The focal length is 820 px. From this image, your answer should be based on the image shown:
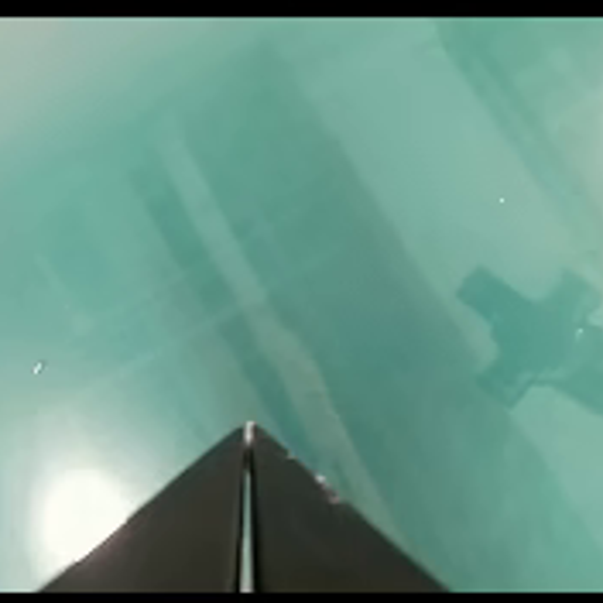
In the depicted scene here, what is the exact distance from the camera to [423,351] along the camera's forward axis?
462 millimetres

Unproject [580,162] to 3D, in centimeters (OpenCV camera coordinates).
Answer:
(16.3, -8.1, 49.2)

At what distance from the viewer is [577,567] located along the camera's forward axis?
17.20 inches

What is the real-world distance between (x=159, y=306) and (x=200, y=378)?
48 mm

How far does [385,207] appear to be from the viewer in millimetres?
486

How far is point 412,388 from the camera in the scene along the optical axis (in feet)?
1.495

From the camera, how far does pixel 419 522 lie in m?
0.439

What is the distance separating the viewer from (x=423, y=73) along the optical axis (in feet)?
1.655

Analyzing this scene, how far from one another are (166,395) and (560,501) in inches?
8.65

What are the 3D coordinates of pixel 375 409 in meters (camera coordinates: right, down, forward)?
(0.040, 0.059, 0.453)

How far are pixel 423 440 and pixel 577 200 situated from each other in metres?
0.168

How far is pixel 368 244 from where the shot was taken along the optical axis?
47.7 centimetres

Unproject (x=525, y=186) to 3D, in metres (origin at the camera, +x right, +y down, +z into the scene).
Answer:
(0.130, -0.067, 0.488)

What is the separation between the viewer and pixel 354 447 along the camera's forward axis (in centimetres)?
44.8

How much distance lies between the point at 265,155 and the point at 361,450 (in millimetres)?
182

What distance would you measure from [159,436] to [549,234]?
24.9 centimetres

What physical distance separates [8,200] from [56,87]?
76 mm

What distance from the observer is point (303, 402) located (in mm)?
453
